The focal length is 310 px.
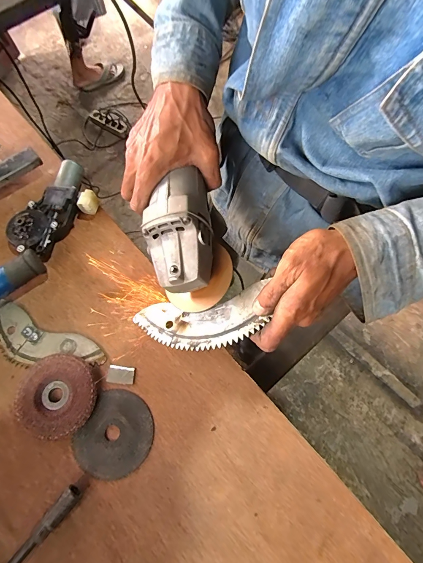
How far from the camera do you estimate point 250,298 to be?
1.057 ft

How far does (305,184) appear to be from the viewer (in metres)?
0.35

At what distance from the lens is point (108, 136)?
179.9 centimetres

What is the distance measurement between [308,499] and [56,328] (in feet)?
1.09

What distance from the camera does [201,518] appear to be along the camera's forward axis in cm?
30.3

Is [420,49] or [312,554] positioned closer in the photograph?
[420,49]

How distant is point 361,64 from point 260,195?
0.654ft

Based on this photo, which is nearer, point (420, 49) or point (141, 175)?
point (420, 49)

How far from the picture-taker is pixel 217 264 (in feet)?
1.12

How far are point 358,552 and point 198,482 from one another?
162mm

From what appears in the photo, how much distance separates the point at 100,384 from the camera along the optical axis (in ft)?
1.14

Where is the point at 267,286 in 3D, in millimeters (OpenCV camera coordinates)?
(53, 5, 290)

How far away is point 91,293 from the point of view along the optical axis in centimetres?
39.2

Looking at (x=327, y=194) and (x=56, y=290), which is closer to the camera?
(x=327, y=194)

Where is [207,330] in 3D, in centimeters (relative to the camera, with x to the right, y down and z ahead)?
(-0.4, 5.2, 32.7)

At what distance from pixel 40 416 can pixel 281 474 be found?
0.854ft

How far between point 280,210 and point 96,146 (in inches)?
69.38

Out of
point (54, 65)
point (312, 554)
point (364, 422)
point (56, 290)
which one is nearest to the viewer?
point (312, 554)

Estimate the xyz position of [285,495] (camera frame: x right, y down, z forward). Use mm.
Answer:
(73, 214, 310)

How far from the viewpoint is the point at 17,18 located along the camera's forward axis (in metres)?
0.73

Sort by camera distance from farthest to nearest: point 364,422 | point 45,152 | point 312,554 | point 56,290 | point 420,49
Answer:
point 364,422
point 45,152
point 56,290
point 312,554
point 420,49

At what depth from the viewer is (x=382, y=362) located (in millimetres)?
1290

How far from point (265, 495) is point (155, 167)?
0.35 m
